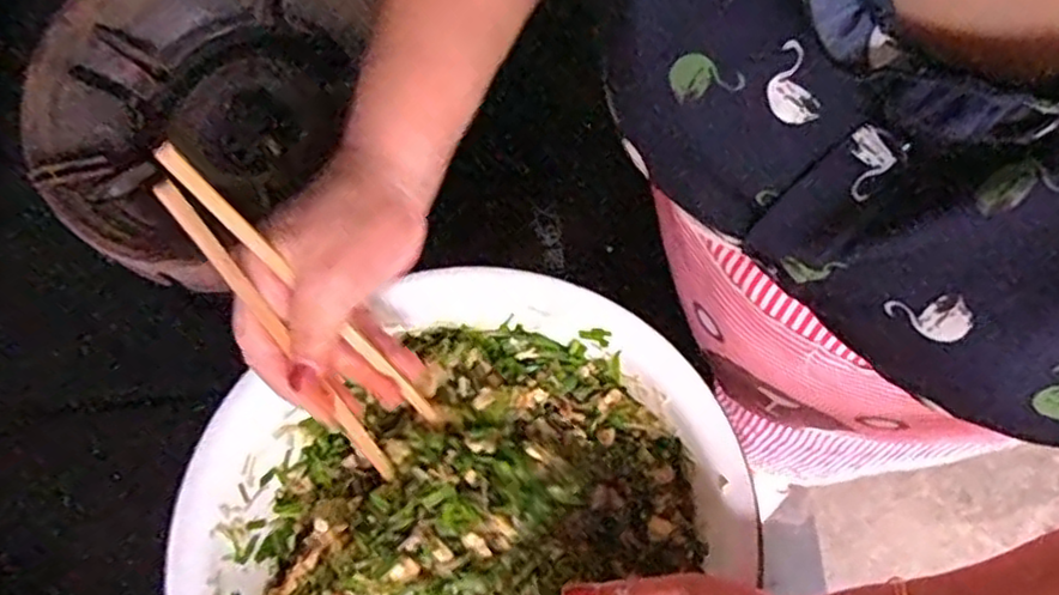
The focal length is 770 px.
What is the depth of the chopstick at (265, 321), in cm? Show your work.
Edges: (158, 183), (391, 478)
Real size ≈ 17.4 cm
Size in the image = √((391 - 158)² + (478 - 183)²) = 376 px
Distance from the camera = focal length · real size / size in the image = 770 · 17.4 / 376 = 35.6 cm
